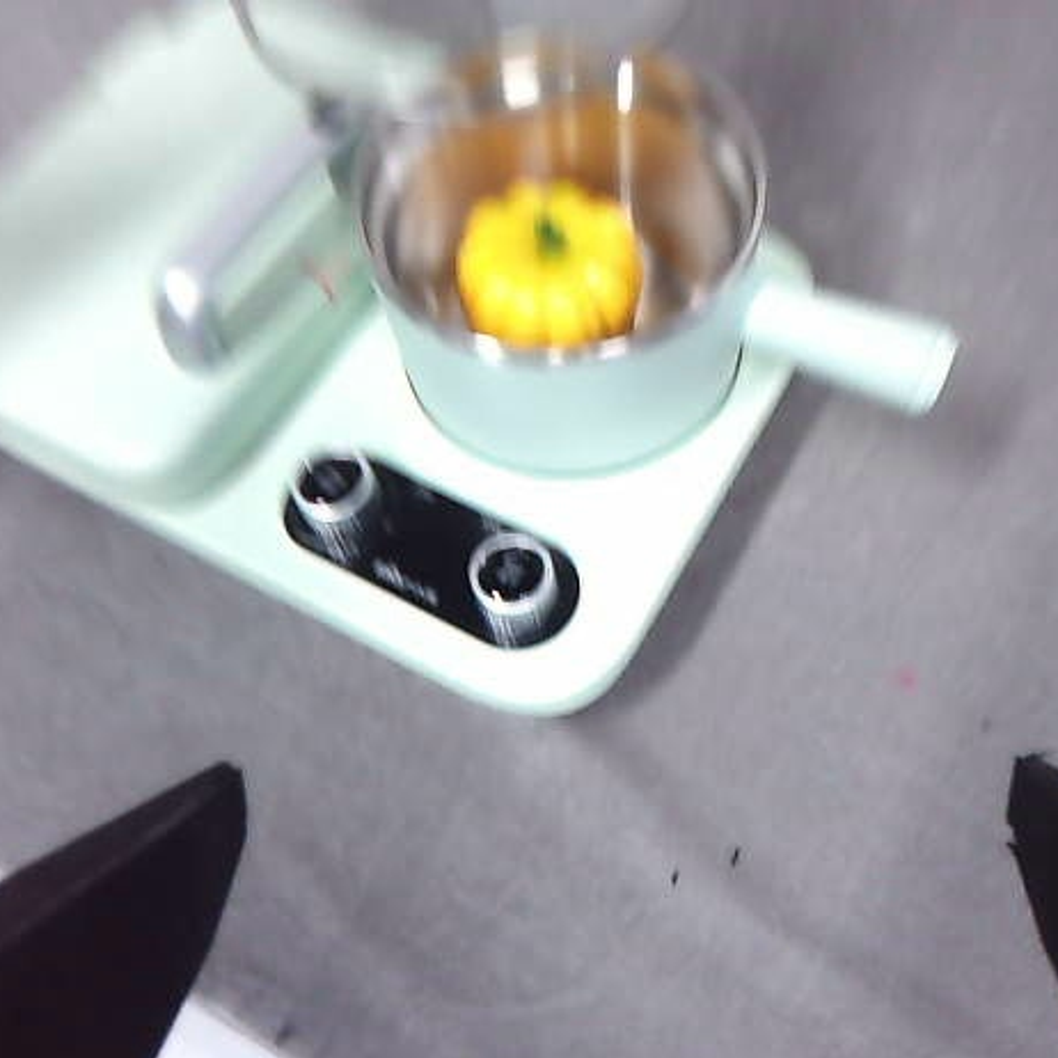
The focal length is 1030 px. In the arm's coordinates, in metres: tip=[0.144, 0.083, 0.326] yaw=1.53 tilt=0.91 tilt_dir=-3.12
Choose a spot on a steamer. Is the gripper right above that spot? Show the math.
Steamer: at (562, 408)
Spot straight below the gripper: (680, 1043)
Offset right in the image ~ -0.038 m
Offset up in the image ~ 0.208 m
Image right, in the arm's axes = (cos(yaw), sin(yaw)) = (cos(1.53), sin(1.53)) = (0.041, 0.999)
Image up, in the arm's axes = (-sin(yaw), cos(yaw)) = (-0.999, 0.041)
Move = offset right * image right + offset up * image up = -0.038 * (0.041, 0.999) + 0.208 * (-0.999, 0.041) = (-0.209, -0.029) m
Goal = tip + move = (0.144, 0.083) + (-0.209, -0.029) = (-0.065, 0.054) m
Length of the move = sqrt((-0.209)**2 + (-0.029)**2) = 0.211 m
Lined up (within 0.02 m)? 0.211 >= 0.02, so no
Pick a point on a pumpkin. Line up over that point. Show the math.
Pumpkin: at (548, 259)
Spot straight below the gripper: (680, 1043)
Offset right in the image ~ -0.047 m
Offset up in the image ~ 0.282 m
Image right, in the arm's axes = (cos(yaw), sin(yaw)) = (cos(1.53), sin(1.53)) = (0.041, 0.999)
Image up, in the arm's axes = (-sin(yaw), cos(yaw)) = (-0.999, 0.041)
Move = offset right * image right + offset up * image up = -0.047 * (0.041, 0.999) + 0.282 * (-0.999, 0.041) = (-0.284, -0.035) m
Goal = tip + move = (0.144, 0.083) + (-0.284, -0.035) = (-0.140, 0.048) m
Length of the move = sqrt((-0.284)**2 + (-0.035)**2) = 0.286 m
Lined up before the move (within 0.02 m)? 0.286 >= 0.02, so no
